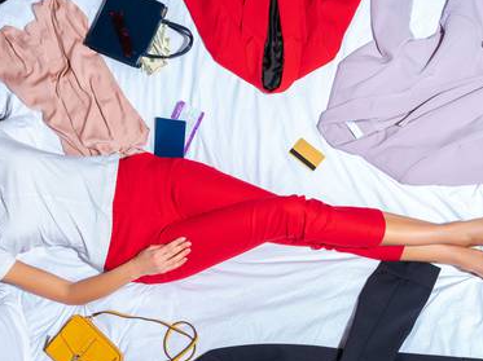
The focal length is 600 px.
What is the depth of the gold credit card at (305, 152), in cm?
207.6
